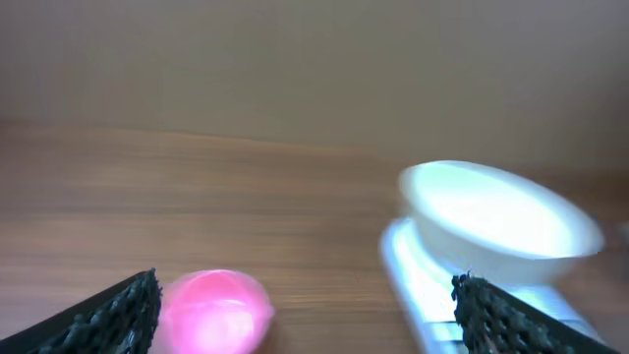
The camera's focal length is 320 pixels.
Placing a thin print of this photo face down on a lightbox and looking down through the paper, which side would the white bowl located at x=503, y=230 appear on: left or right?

left

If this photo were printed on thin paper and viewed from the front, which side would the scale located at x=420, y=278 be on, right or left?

right

